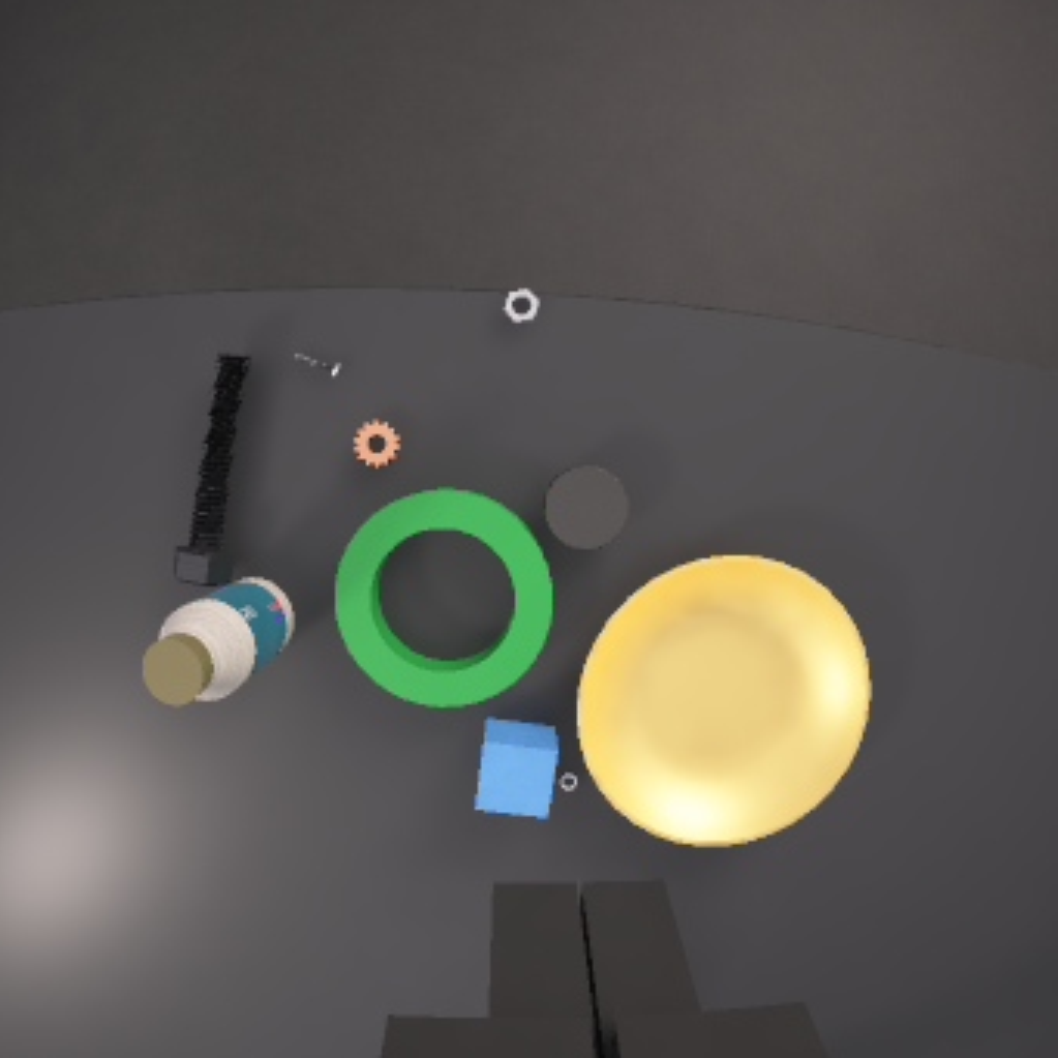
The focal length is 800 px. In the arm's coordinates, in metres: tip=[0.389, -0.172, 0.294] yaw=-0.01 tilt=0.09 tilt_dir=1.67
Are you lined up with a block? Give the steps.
Block: pixel (516, 767)
Where the gripper would land: (537, 585)
Offset right in the image ≈ -0.010 m
Offset up in the image ≈ -0.094 m
Image right, in the arm's axes = (cos(yaw), sin(yaw)) = (cos(-0.01), sin(-0.01)) = (1.000, -0.010)
Image up, in the arm's axes = (-sin(yaw), cos(yaw)) = (0.010, 1.000)
Move = offset right * image right + offset up * image up = -0.010 * (1.000, -0.010) + (-0.094) * (0.010, 1.000) = (-0.011, -0.094) m
Target = tip + move = (0.389, -0.172) + (-0.011, -0.094) = (0.378, -0.266) m
Distance to move = sqrt((-0.011)^2 + (-0.094)^2) = 0.095 m
Lined up (within 0.02 m)? 0.095 >= 0.02, so no
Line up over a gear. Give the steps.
Gear: pixel (389, 445)
Where the gripper would land: (537, 585)
Offset right in the image ≈ -0.079 m
Offset up in the image ≈ 0.073 m
Image right, in the arm's axes = (cos(yaw), sin(yaw)) = (cos(-0.01), sin(-0.01)) = (1.000, -0.010)
Image up, in the arm's axes = (-sin(yaw), cos(yaw)) = (0.010, 1.000)
Move = offset right * image right + offset up * image up = -0.079 * (1.000, -0.010) + 0.073 * (0.010, 1.000) = (-0.078, 0.074) m
Target = tip + move = (0.389, -0.172) + (-0.078, 0.074) = (0.311, -0.098) m
Distance to move = sqrt((-0.078)^2 + 0.074^2) = 0.108 m
Already lined up (within 0.02 m)? 0.108 >= 0.02, so no
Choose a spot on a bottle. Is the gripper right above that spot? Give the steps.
Bottle: pixel (218, 643)
Where the gripper would land: (537, 585)
Offset right in the image ≈ -0.145 m
Offset up in the image ≈ -0.014 m
Image right, in the arm's axes = (cos(yaw), sin(yaw)) = (cos(-0.01), sin(-0.01)) = (1.000, -0.010)
Image up, in the arm's axes = (-sin(yaw), cos(yaw)) = (0.010, 1.000)
Move = offset right * image right + offset up * image up = -0.145 * (1.000, -0.010) + (-0.014) * (0.010, 1.000) = (-0.145, -0.013) m
Target = tip + move = (0.389, -0.172) + (-0.145, -0.013) = (0.244, -0.185) m
Distance to move = sqrt((-0.145)^2 + (-0.013)^2) = 0.146 m
Lined up (within 0.02 m)? 0.146 >= 0.02, so no
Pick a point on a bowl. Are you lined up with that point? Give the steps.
Bowl: pixel (724, 699)
Where the gripper would land: (537, 585)
Offset right in the image ≈ 0.108 m
Offset up in the image ≈ -0.067 m
Image right, in the arm's axes = (cos(yaw), sin(yaw)) = (cos(-0.01), sin(-0.01)) = (1.000, -0.010)
Image up, in the arm's axes = (-sin(yaw), cos(yaw)) = (0.010, 1.000)
Move = offset right * image right + offset up * image up = 0.108 * (1.000, -0.010) + (-0.067) * (0.010, 1.000) = (0.107, -0.068) m
Target = tip + move = (0.389, -0.172) + (0.107, -0.068) = (0.496, -0.240) m
Distance to move = sqrt(0.107^2 + (-0.068)^2) = 0.127 m
Lined up (within 0.02 m)? 0.127 >= 0.02, so no
